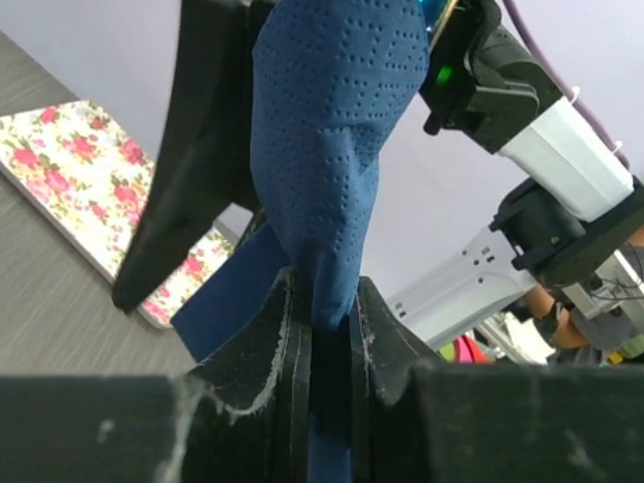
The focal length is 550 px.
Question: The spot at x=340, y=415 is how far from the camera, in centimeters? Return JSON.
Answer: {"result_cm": 11.1}

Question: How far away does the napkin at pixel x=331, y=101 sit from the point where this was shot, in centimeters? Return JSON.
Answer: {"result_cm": 9.8}

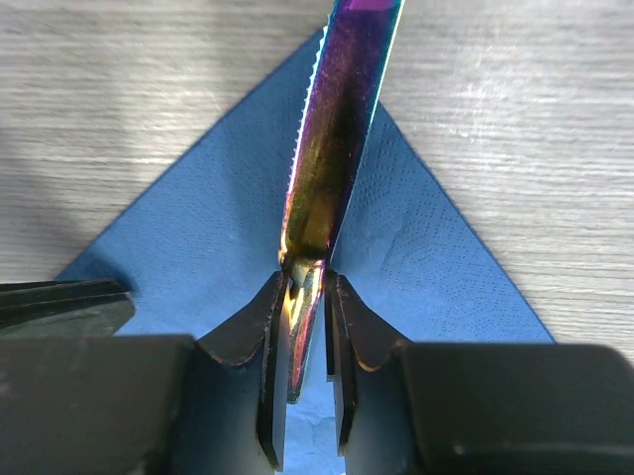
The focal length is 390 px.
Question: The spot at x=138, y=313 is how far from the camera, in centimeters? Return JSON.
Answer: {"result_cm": 18.0}

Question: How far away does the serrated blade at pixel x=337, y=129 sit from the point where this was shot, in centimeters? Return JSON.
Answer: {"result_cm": 11.2}

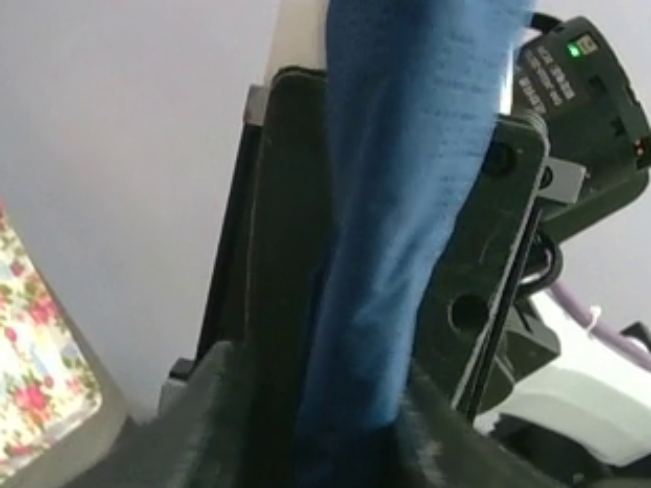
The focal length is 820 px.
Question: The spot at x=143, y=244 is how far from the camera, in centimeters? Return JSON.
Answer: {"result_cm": 83.1}

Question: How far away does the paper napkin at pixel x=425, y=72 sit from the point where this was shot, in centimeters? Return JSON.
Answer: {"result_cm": 9.6}

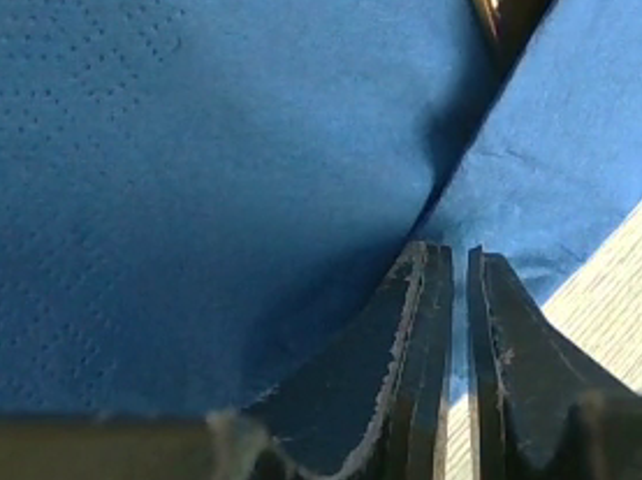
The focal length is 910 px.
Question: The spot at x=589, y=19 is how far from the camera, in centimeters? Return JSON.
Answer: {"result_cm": 14.9}

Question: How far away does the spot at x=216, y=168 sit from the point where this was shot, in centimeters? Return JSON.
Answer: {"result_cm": 12.1}

